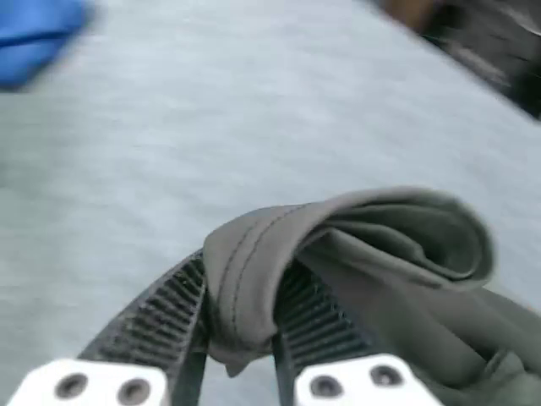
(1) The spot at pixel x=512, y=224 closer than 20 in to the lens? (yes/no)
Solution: yes
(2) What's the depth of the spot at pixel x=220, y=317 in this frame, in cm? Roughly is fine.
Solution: approximately 11 cm
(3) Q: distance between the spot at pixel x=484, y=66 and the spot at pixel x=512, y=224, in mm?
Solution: approximately 1065 mm
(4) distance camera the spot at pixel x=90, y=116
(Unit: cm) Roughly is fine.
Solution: approximately 29 cm
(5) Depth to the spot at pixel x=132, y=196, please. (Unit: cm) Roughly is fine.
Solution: approximately 28 cm
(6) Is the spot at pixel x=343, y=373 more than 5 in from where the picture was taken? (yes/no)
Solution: no
